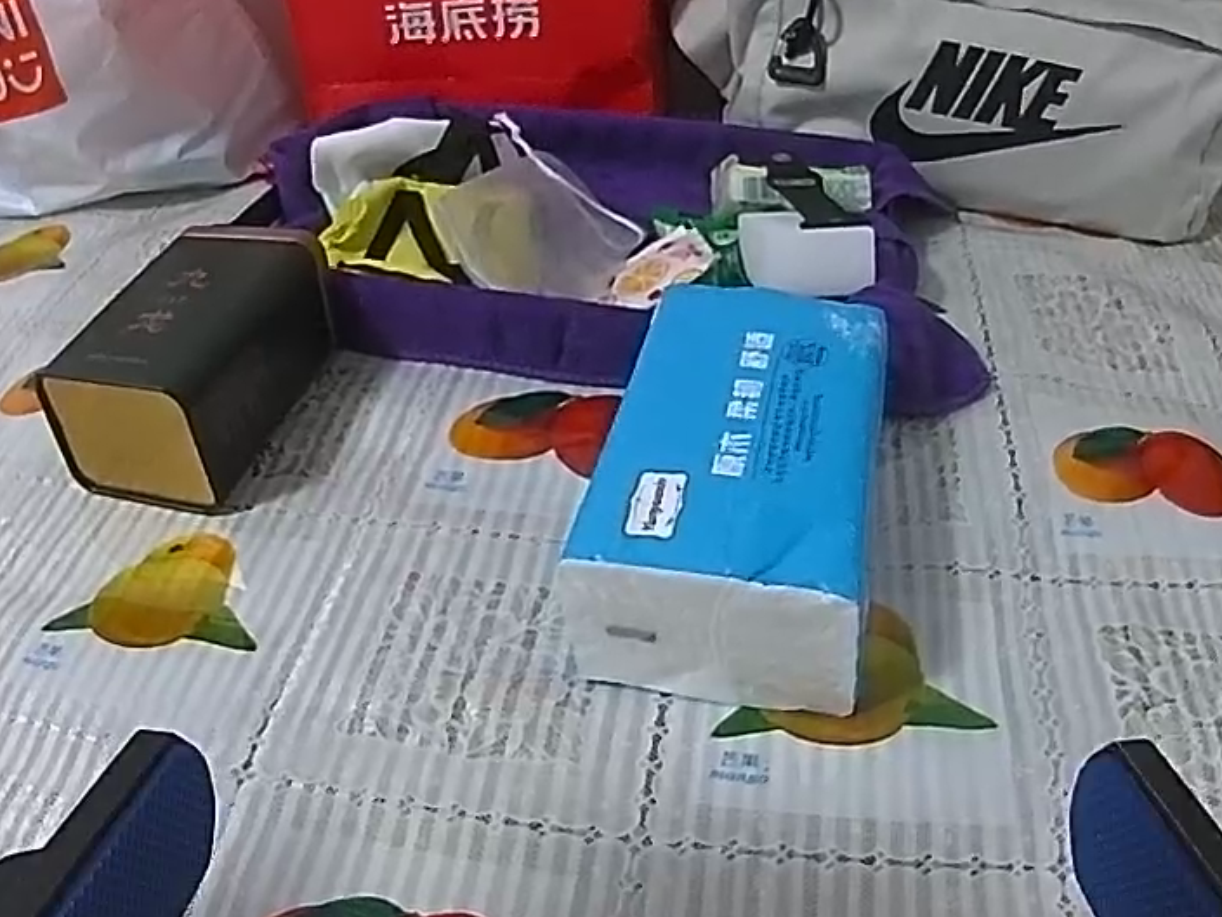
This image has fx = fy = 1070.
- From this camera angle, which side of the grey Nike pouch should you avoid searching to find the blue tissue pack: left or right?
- Right.
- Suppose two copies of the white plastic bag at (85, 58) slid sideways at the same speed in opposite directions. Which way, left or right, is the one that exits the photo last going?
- Right.
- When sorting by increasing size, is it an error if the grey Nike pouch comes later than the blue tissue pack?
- No.
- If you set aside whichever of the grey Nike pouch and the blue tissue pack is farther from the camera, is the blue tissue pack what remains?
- Yes.
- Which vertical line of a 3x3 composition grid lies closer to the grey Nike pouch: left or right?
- Right.
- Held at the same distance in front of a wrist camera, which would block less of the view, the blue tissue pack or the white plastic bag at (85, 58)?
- The blue tissue pack.
